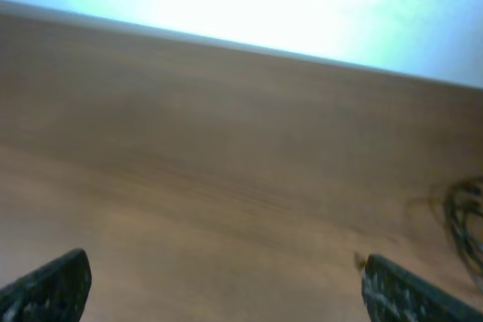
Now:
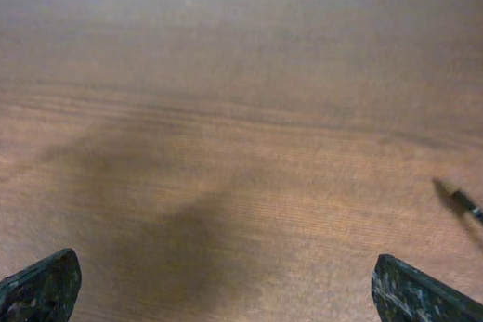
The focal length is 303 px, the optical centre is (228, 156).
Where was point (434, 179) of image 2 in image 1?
[355, 252]
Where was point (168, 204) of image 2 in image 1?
[215, 247]
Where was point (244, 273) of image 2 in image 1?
[251, 288]
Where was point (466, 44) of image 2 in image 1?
[399, 165]
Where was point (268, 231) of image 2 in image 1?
[265, 269]
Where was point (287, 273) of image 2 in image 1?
[272, 291]
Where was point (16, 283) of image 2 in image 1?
on the gripper
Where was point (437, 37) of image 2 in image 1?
[383, 157]
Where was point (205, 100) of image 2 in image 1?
[238, 184]
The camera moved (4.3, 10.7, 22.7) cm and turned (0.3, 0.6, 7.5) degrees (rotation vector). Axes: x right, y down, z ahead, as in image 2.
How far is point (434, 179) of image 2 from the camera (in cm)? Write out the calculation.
Same point in image 1: (355, 252)
Lens distortion: small
With the camera's turn undone = (355, 252) rotated by (-0.3, -0.6, -7.5) degrees = (363, 236)
Parallax in x = 363 - 434 = -71 px
Pixels from centre = 363 - 228 = 135 px
Depth = (focal length × move right - pixels from centre × move ahead) / parallax = (303 × 4.3 - 135 × 22.7) / (-71) = (1302.9 - 3064.5) / (-71) = -1761.6 / (-71) = 24.8 cm
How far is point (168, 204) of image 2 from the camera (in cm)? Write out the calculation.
Same point in image 1: (215, 247)
Lens distortion: small
With the camera's turn undone = (215, 247) rotated by (-0.3, -0.6, -7.5) degrees = (224, 250)
Parallax in x = 224 - 168 = 56 px
Pixels from centre = 224 - 228 = -4 px
Depth = (focal length × move right - pixels from centre × move ahead) / parallax = (303 × 4.3 - (-4) × 22.7) / 56 = (1302.9 - (-90.8)) / 56 = 1393.7 / 56 = 24.9 cm
